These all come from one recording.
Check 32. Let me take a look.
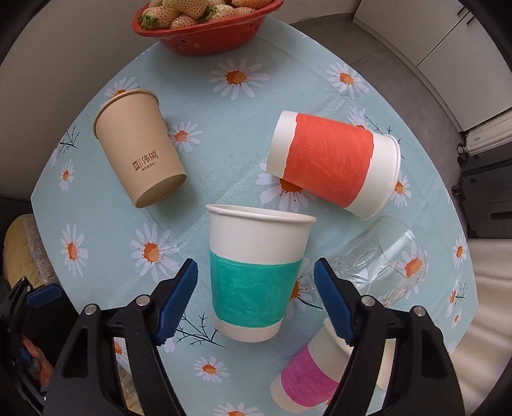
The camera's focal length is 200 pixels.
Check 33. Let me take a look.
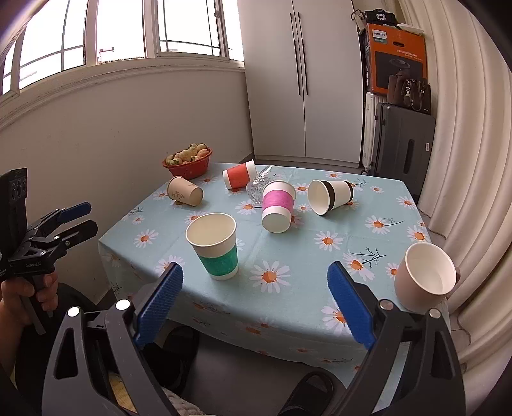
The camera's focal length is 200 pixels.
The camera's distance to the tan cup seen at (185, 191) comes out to 48.3 cm.
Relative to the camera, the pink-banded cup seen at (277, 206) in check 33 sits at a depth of 36.6 cm.
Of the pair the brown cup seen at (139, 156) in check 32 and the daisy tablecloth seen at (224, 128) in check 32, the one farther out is the daisy tablecloth.
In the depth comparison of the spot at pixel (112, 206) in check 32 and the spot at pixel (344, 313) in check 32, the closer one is the spot at pixel (344, 313) in check 32.
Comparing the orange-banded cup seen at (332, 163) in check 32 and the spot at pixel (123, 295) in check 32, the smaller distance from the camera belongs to the orange-banded cup seen at (332, 163) in check 32.
